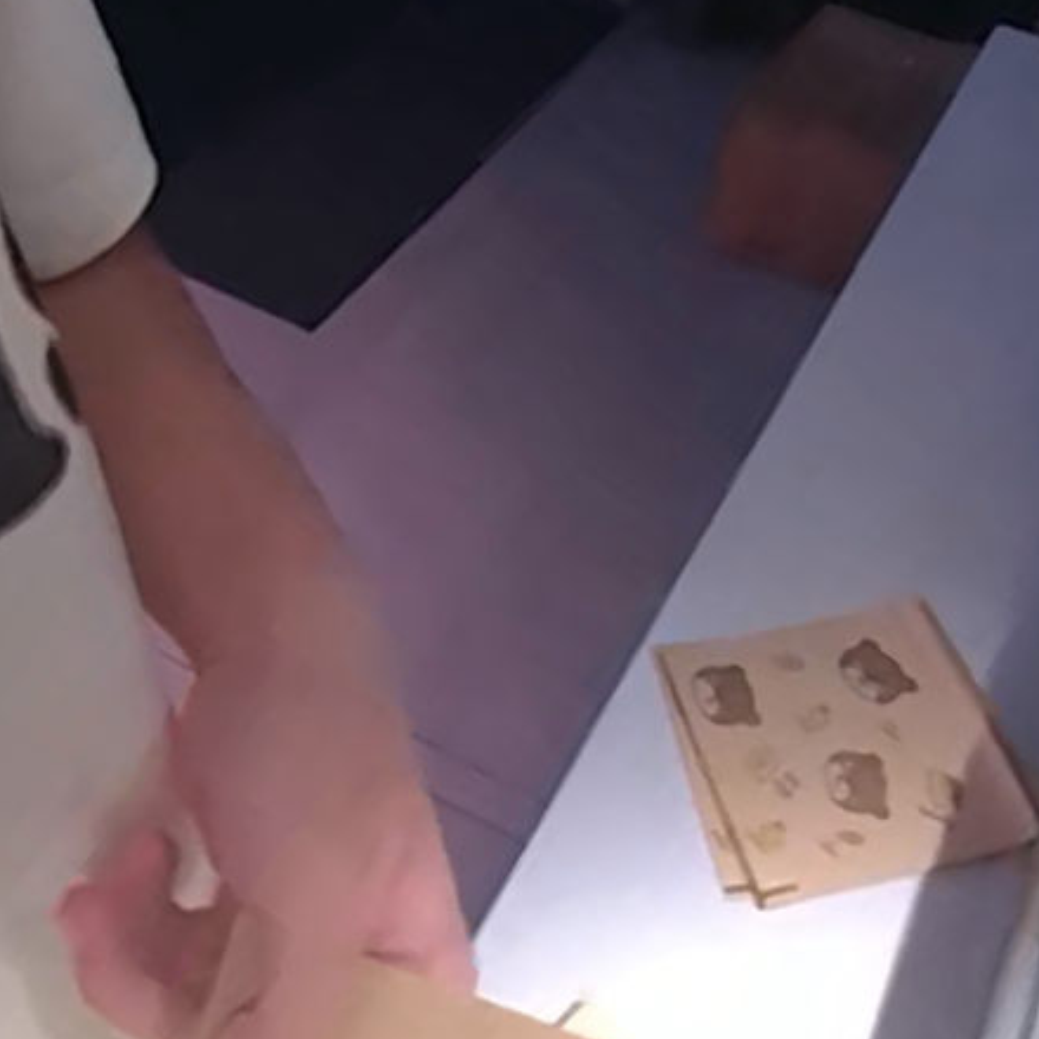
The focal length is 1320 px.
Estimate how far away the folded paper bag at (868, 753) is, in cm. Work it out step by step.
Edge pixels: (691, 787), (989, 705)
Actual span ≈ 15.4 cm
Span in pixels = √((989 − 691)² + (787 − 705)²) = 309 px
Distance from the camera = focal length × actual span ÷ span in pixels = 1320 × 15.4 ÷ 309 = 65.8 cm
